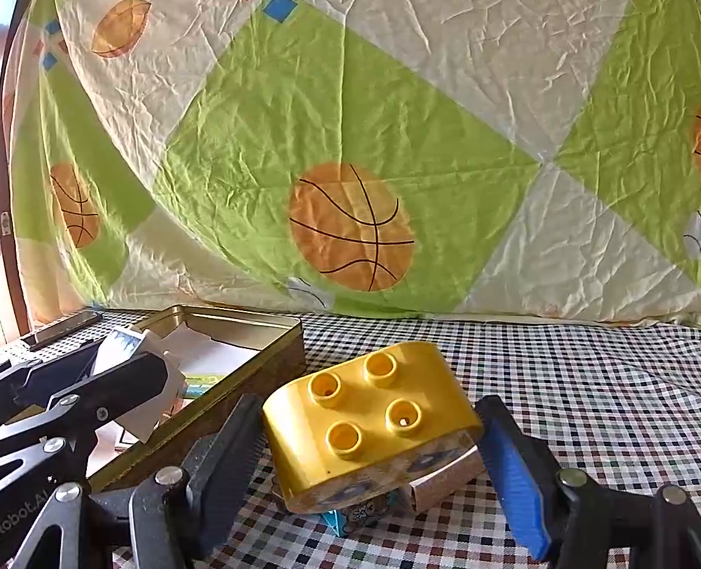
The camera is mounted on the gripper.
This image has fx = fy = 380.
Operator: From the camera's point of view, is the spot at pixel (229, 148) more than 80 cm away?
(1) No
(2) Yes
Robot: (1)
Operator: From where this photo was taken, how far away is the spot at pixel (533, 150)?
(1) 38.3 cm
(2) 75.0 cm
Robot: (1)
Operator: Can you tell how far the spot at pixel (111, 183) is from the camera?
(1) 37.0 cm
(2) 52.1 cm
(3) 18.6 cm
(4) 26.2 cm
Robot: (2)
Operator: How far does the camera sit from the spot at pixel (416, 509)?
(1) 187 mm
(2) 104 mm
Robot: (1)
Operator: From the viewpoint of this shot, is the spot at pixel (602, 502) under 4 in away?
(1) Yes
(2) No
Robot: (1)
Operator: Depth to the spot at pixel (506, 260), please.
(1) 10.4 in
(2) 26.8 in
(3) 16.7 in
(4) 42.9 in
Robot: (3)
